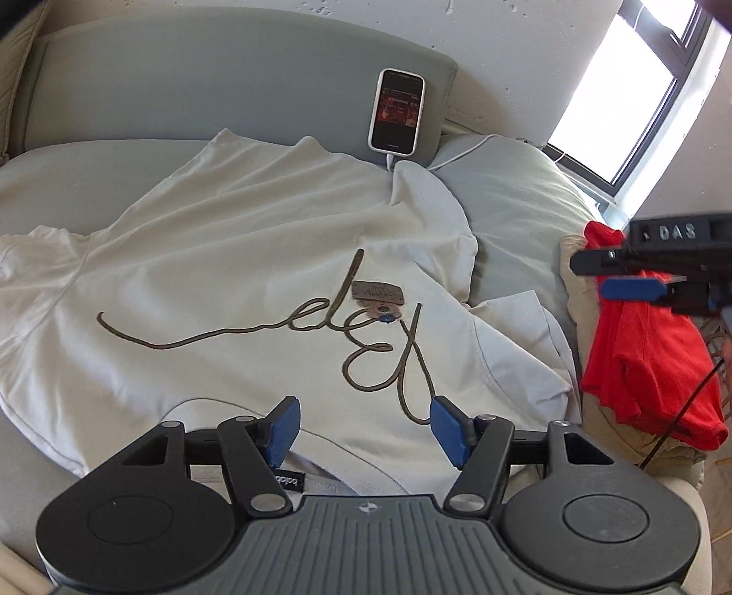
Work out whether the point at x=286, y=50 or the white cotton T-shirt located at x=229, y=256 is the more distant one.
point at x=286, y=50
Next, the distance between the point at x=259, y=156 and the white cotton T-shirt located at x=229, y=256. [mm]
255
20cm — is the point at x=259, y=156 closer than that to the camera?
No
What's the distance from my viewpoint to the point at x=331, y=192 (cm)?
42.3
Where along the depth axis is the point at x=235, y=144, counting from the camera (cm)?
43.9
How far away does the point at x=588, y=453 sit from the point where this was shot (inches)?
2.9
